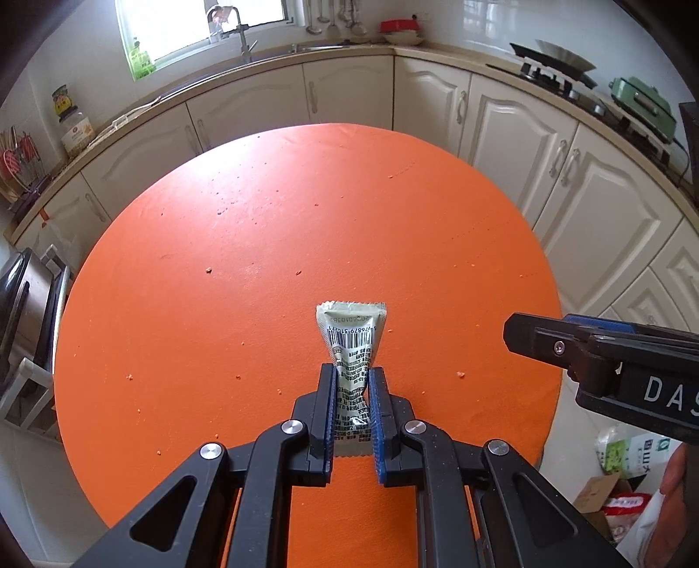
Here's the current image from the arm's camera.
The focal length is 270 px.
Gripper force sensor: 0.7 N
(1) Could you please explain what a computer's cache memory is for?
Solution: Cache memory keeps frequently used data close to the processor so it can be accessed quickly.
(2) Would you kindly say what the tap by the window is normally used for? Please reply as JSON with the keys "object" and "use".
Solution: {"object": "tap", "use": "supplying water at the sink"}
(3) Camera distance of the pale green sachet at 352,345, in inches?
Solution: Around 4.6 in.
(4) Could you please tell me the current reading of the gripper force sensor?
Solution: The gripper force sensor reads 0.7 N.
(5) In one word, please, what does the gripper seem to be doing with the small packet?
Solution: Grasping
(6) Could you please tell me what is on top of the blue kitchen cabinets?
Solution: The cabinets are white, not blue.
